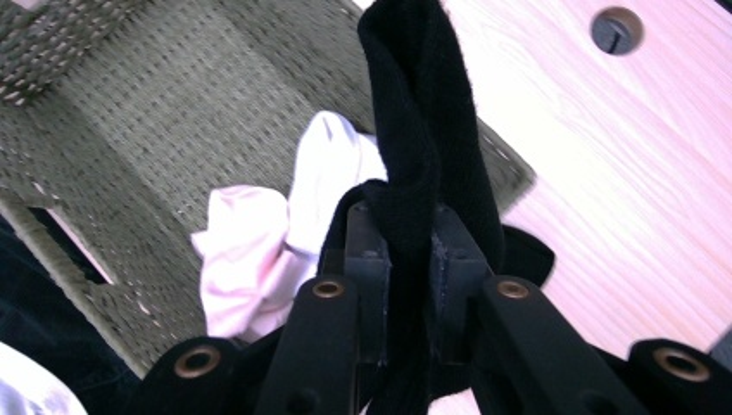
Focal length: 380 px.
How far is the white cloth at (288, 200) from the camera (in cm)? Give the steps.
Real size ~ 19.1 cm
Edges: (206, 317), (346, 119)
Size in the image = sqrt((346 - 206)**2 + (317 - 119)**2) = 242 px
Distance = focal length * real size / size in the image = 380 * 19.1 / 242 = 30.0 cm
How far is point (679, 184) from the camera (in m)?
0.340
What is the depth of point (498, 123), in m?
0.352
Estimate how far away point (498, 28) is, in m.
0.360
